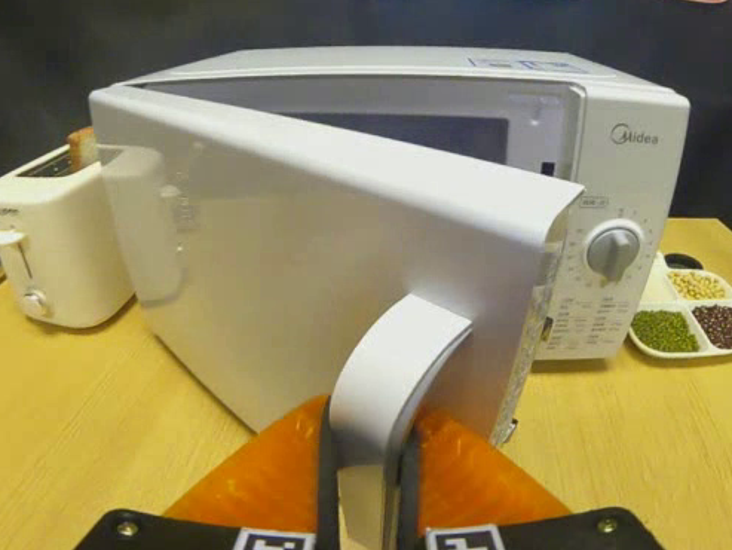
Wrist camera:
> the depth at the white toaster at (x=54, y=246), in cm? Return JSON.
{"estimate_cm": 37.9}
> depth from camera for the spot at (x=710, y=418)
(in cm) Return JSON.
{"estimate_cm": 27.8}
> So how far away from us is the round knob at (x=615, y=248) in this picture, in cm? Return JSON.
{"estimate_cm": 28.7}
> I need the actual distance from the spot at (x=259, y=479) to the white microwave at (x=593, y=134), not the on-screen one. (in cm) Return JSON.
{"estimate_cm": 25.8}
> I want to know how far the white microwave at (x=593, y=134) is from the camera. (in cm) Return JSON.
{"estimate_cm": 24.8}
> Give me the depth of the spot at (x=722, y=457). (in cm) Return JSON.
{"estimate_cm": 24.4}
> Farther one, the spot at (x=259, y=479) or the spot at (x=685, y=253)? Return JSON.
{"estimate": "spot at (x=685, y=253)"}
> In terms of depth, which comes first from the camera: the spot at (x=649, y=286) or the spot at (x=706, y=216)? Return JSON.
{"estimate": "spot at (x=649, y=286)"}
